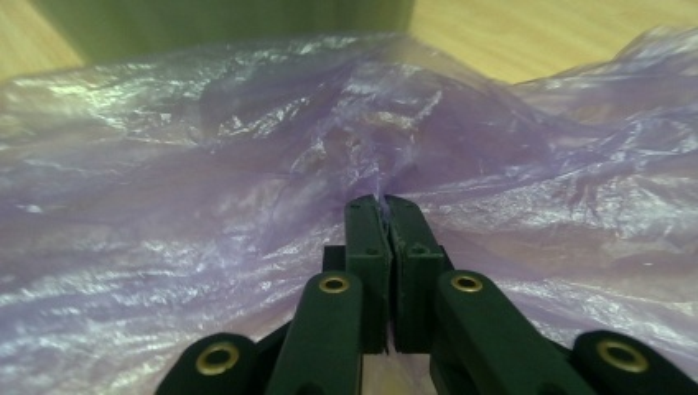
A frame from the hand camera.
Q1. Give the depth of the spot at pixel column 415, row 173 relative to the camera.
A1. 0.139 m.

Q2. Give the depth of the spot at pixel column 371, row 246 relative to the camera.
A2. 0.081 m.

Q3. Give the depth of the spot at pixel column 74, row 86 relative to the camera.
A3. 0.162 m.

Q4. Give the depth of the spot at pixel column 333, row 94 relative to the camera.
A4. 0.165 m.

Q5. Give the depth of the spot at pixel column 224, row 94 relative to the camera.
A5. 0.164 m.

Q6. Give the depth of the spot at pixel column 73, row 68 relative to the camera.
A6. 0.165 m.

